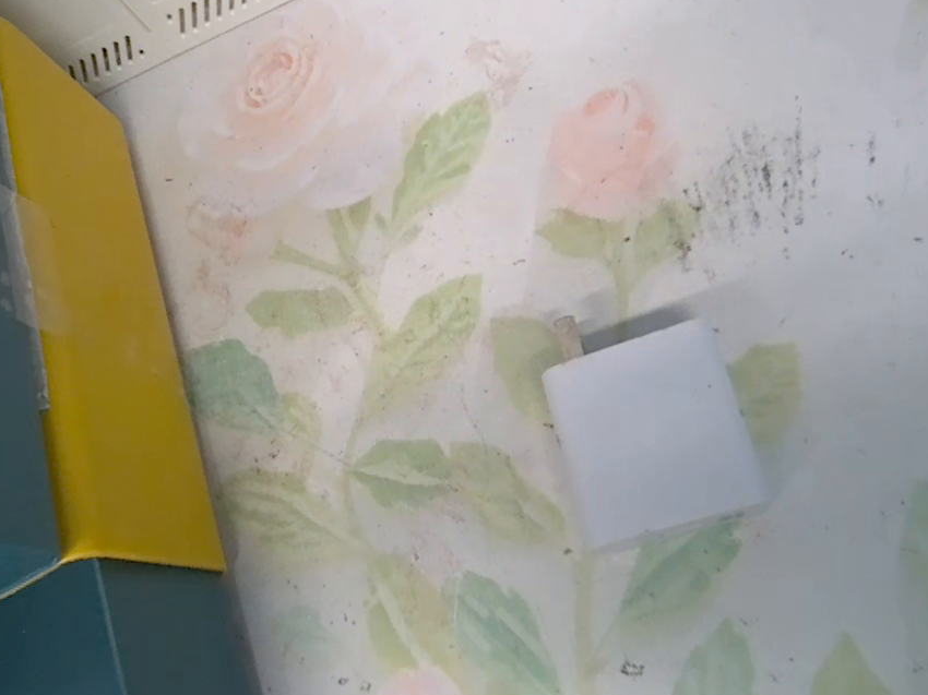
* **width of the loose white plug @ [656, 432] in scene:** 5 cm.
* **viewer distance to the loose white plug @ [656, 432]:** 20 cm.
